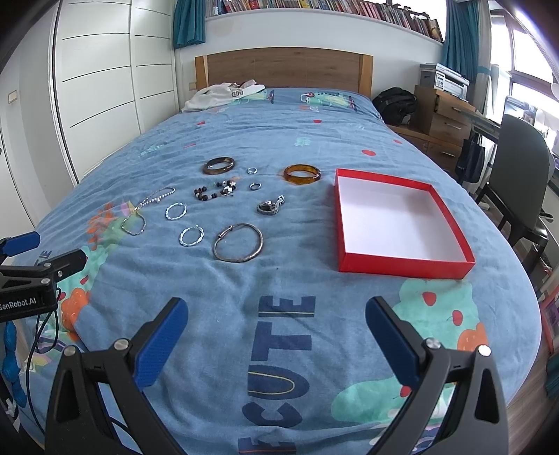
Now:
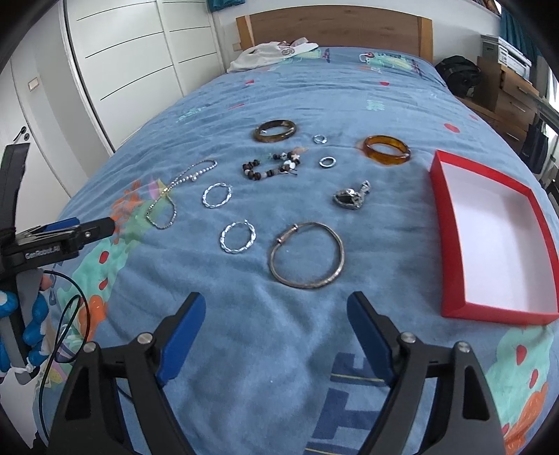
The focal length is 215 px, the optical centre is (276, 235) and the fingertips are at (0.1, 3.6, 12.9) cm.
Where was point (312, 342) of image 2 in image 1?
[243, 293]
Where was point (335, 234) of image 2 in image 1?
[257, 229]
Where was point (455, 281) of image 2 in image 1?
[340, 248]
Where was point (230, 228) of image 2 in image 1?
[186, 231]
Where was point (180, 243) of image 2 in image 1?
[150, 243]
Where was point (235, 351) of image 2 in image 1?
[192, 302]
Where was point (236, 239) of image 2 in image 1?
[191, 237]
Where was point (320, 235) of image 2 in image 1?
[247, 230]
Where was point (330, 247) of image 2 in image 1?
[253, 237]
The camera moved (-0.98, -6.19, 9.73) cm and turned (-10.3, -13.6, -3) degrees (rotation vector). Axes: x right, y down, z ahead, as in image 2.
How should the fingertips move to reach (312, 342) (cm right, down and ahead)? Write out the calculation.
In image 1: (243, 293)
Lens distortion: too large to triangulate
Estimated depth ≈ 14.9 cm
Right of the camera ≈ 2.7 cm
Down from the camera ≈ 8.2 cm
Offset = (right, down, depth) − fingertips = (2.7, 8.2, 14.9) − (0.1, 3.6, 12.9) = (2.6, 4.6, 2.0) cm
Between the fingers? no
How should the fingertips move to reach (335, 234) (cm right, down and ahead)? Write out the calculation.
In image 1: (257, 229)
Lens distortion: small
With the camera's turn undone = (257, 229) rotated by (10.3, 13.6, 3) degrees = (310, 190)
Shift in y = 190 − 234 = -44 px
Pixels from centre = 190 − 235 = -45 px
Depth = (focal length × move down − pixels from centre × move ahead) ÷ shift = (215 × (-6.19) − (-45) × 9.73) ÷ (-44) = (-1330.85 − (-437.85)) ÷ (-44) = -893 ÷ (-44) = 20.3 cm
Right of the camera = (x − centre x) × depth ÷ focal length = (335 − 276) × 20.3 ÷ 215 = 5.6 cm
Down from the camera = (y − centre y) × depth ÷ focal length = (234 − 235) × 20.3 ÷ 215 = -0.1 cm
Offset = (right, down, depth) − fingertips = (5.6, -0.1, 20.3) − (0.1, 3.6, 12.9) = (5.5, -3.7, 7.4) cm
Between the fingers? no
